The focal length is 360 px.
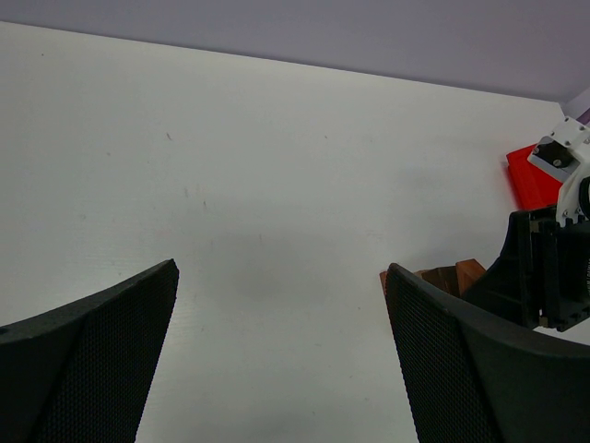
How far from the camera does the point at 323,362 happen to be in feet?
1.474

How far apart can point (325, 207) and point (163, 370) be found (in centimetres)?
29.9

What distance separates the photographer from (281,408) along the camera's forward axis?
1.365 feet

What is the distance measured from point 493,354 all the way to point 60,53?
0.617 m

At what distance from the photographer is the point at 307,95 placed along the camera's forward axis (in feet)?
1.963

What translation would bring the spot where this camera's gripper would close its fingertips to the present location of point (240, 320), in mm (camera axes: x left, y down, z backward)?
(59, 100, -288)

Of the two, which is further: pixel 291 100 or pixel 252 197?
pixel 291 100

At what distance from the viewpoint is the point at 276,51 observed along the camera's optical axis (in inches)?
23.29

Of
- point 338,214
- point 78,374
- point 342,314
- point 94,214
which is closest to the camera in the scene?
point 78,374

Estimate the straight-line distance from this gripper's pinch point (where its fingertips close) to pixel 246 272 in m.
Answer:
0.320

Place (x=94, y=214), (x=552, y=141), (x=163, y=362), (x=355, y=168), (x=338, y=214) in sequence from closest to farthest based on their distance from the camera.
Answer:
1. (x=552, y=141)
2. (x=163, y=362)
3. (x=94, y=214)
4. (x=338, y=214)
5. (x=355, y=168)

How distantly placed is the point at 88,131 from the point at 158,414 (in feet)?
1.169

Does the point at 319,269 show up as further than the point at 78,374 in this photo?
Yes

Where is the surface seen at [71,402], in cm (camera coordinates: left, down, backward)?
(5.0, 4.0, -8.0)

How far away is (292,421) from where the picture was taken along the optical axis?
1.361 ft

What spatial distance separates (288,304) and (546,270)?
11.12 inches

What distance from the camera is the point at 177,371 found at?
39.8 cm

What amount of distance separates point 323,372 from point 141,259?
260mm

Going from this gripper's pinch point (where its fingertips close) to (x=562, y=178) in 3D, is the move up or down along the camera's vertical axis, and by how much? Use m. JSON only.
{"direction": "up", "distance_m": 0.054}

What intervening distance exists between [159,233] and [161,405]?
194mm

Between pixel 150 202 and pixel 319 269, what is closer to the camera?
pixel 150 202

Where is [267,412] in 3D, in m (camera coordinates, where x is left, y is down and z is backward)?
(0.030, 0.215, -0.410)

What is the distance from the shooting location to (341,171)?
0.563 metres

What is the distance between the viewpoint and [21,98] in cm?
45.6

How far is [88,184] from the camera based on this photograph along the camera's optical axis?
0.443 m

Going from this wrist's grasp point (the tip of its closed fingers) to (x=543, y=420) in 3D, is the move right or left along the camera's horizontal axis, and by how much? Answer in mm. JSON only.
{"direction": "right", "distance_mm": 46}

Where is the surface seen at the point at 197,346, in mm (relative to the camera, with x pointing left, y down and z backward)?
(110, 141, -413)
